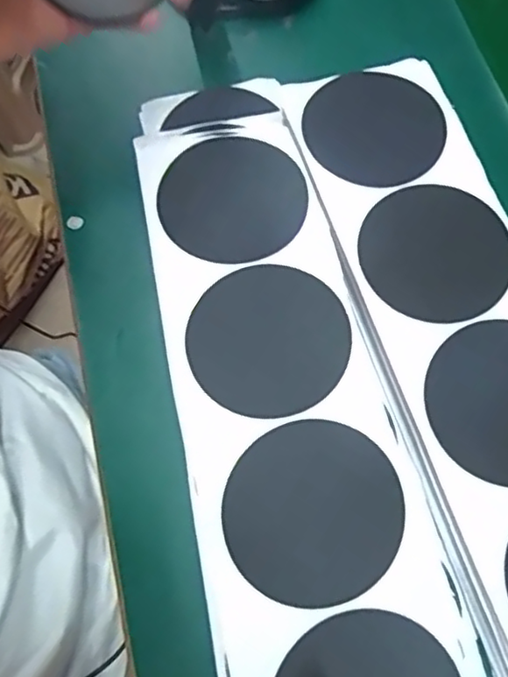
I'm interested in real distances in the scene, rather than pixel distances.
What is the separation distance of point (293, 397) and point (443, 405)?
8.4 centimetres

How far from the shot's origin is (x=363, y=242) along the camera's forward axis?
372 mm

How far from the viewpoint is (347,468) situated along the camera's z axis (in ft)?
1.098

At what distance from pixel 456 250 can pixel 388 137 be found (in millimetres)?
93

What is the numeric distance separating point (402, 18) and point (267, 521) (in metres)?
0.423

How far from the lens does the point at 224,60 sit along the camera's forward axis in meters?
0.494

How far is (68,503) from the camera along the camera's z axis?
0.441 meters

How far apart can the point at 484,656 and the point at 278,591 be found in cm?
12.0

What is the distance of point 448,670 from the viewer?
0.296m

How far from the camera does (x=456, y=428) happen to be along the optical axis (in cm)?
32.6

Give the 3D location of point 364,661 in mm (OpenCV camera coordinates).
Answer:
(56, 160, 301)

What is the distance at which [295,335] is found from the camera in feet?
1.196

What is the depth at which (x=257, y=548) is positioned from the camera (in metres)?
0.322

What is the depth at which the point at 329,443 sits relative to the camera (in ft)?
1.116

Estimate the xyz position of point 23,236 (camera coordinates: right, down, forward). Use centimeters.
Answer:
(-38.6, -17.3, 111.3)

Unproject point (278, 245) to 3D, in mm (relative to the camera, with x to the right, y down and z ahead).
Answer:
(18, -58, 388)

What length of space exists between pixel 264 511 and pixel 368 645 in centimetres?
8.4
